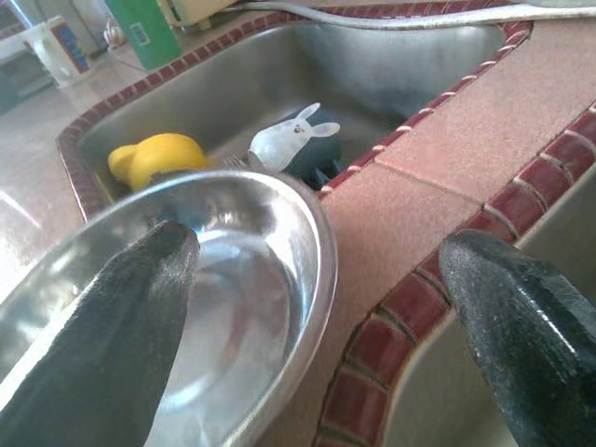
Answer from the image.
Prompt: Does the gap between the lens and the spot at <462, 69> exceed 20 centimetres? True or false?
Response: true

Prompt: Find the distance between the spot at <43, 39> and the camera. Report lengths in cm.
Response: It's 58.5 centimetres away.

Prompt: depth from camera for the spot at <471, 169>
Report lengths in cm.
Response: Approximately 16.2 centimetres.

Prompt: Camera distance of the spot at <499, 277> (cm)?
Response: Close to 7.5 centimetres.

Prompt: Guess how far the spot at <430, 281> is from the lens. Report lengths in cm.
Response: Maybe 13.0 centimetres.

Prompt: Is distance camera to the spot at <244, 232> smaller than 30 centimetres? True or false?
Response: true

